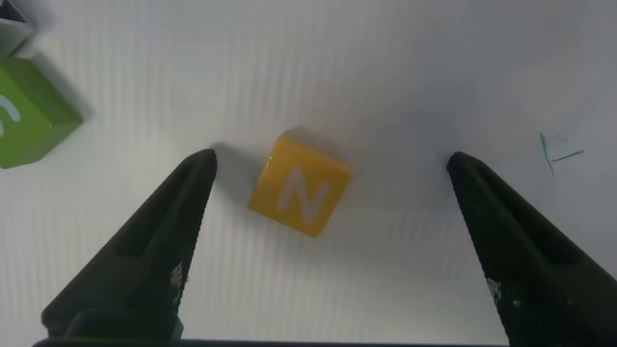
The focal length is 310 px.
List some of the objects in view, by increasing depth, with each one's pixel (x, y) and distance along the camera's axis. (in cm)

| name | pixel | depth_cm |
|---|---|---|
| green letter block | [35, 119] | 11.0 |
| orange letter block | [300, 187] | 11.3 |

